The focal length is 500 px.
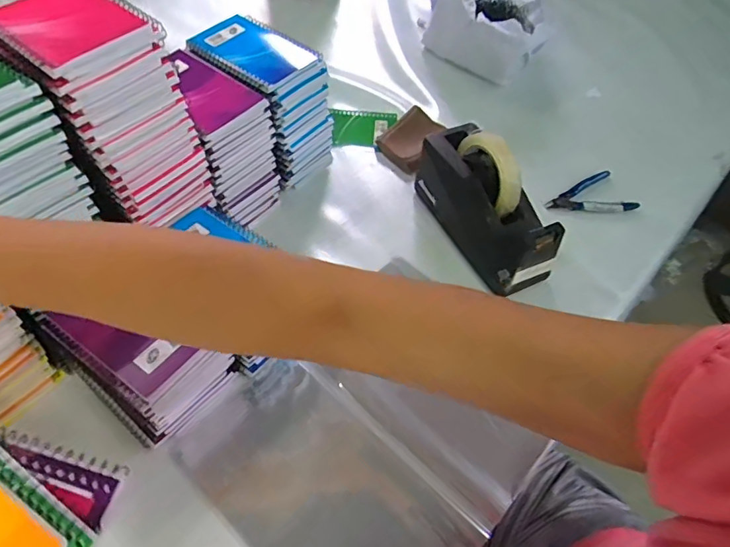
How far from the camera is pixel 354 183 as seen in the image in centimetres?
69.2

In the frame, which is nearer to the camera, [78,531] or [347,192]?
[78,531]

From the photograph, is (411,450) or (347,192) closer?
(411,450)

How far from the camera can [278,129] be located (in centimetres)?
57.6

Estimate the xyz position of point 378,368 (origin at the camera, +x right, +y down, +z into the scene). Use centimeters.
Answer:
(0.8, 5.5, 28.6)

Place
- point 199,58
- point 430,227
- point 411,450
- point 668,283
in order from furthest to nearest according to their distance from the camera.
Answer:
point 668,283, point 430,227, point 199,58, point 411,450

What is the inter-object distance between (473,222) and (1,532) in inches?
19.08

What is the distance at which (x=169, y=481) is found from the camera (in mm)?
430

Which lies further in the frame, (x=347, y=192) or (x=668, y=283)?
(x=668, y=283)

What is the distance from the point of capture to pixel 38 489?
0.790ft

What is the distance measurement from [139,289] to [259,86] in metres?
0.33

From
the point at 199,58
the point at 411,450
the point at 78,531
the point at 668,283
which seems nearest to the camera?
the point at 78,531

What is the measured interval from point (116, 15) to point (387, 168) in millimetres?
396

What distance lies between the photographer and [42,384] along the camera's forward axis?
1.533 ft

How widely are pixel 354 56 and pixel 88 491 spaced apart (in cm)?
81.9

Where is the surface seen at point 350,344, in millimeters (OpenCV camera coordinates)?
(-8, 41, 286)

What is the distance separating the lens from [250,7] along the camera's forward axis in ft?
3.04

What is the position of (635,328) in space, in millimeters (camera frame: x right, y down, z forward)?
(126, 25, 230)

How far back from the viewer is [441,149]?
1.957 feet

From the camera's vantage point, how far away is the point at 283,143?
59.7 centimetres

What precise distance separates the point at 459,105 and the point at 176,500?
30.71 inches

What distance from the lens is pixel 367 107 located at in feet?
2.63

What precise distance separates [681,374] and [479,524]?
0.985 ft
